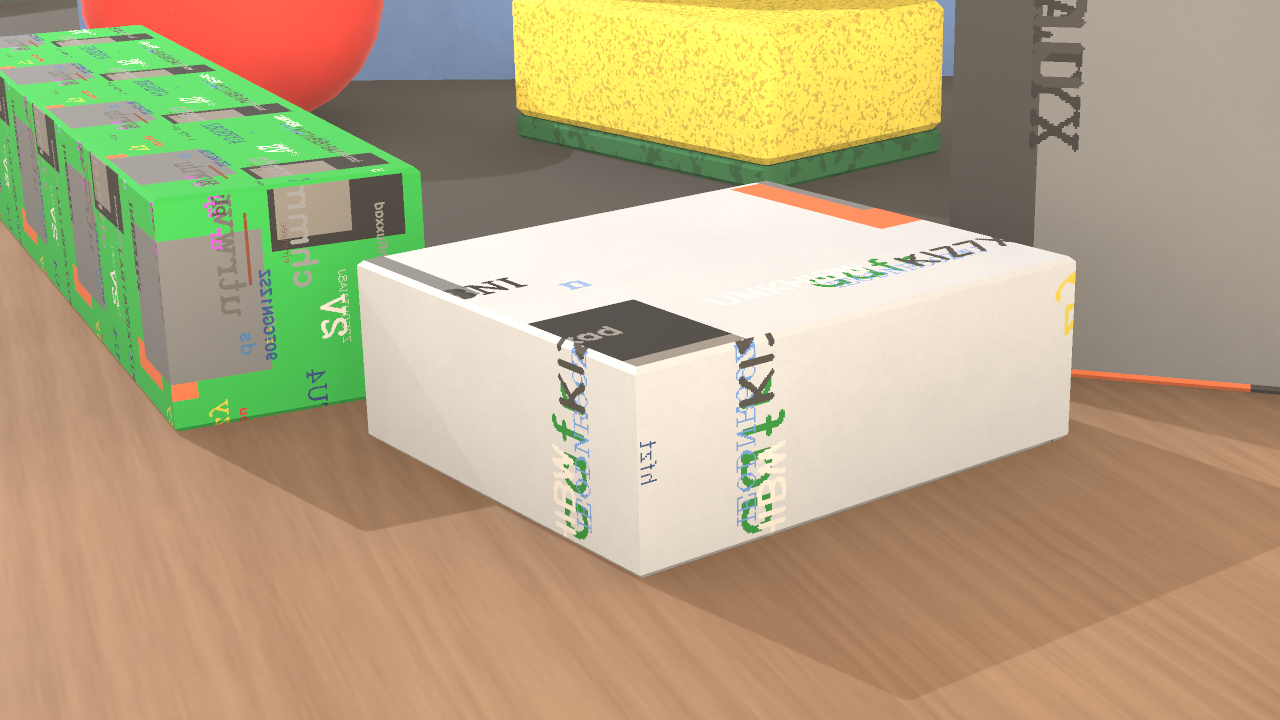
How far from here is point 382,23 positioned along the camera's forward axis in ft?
2.014

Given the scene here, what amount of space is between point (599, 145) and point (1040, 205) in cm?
20.0

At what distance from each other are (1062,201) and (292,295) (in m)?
0.125

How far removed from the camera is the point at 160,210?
302 millimetres

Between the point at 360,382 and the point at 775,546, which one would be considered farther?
the point at 360,382

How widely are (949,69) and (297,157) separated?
318 millimetres

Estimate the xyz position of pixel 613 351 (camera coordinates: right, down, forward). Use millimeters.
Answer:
(-3, -1, 253)

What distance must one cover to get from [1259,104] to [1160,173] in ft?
0.060

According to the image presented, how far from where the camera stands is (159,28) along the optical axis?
50.9 cm

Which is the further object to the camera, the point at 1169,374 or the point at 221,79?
the point at 221,79

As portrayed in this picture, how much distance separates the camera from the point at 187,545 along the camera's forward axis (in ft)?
0.885

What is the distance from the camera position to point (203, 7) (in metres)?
0.506

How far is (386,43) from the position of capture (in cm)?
61.6

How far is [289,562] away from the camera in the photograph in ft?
0.864

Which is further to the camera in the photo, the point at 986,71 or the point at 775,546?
the point at 986,71

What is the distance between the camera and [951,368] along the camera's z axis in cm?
28.2

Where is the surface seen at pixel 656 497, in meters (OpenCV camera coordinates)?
(0.002, 0.018, 0.253)
